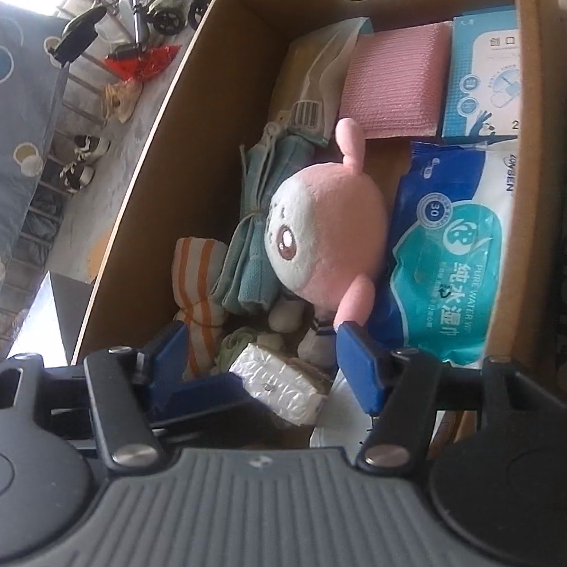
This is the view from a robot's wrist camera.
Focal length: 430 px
1. Is the cardboard box at column 183, row 190 sitting left or right of the pink plush doll in the photo?
left
2. is the pink plush doll too wide for a gripper opening of 6 inches?
no
